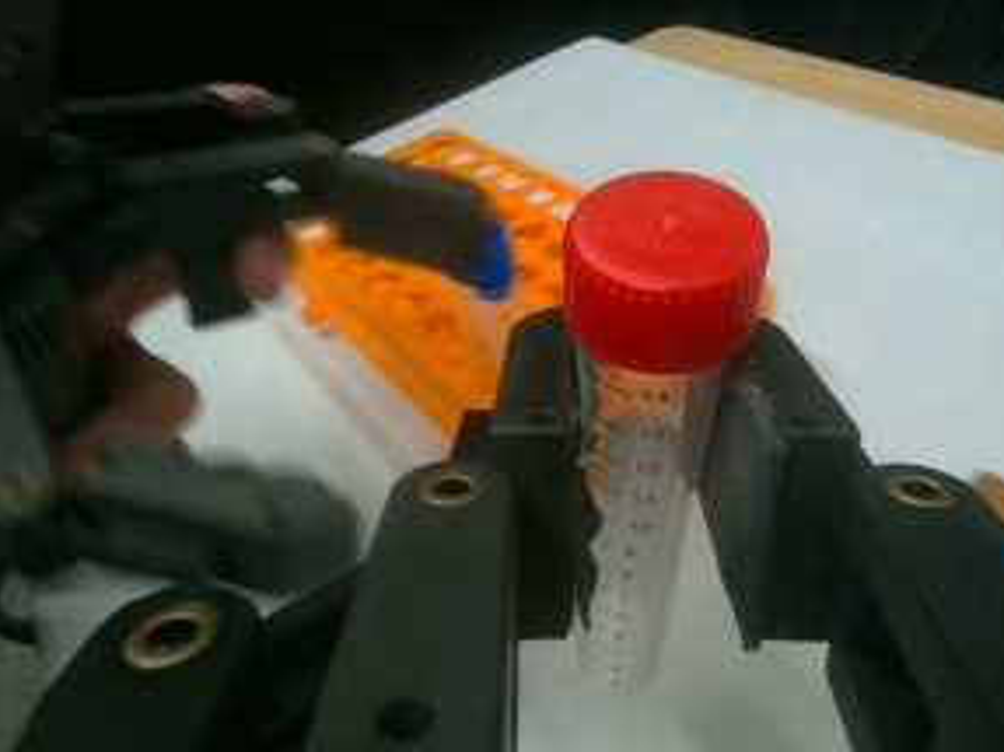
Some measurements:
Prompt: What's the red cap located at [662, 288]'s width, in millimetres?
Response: 17 millimetres wide.

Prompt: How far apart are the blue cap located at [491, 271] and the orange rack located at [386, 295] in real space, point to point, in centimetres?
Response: Estimated: 13.1 centimetres.

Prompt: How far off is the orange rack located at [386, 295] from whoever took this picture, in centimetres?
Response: I'd say 32.7 centimetres.

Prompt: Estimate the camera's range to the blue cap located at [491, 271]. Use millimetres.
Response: It's 209 millimetres away.

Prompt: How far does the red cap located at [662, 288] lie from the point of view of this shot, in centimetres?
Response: Looks like 6.3 centimetres.

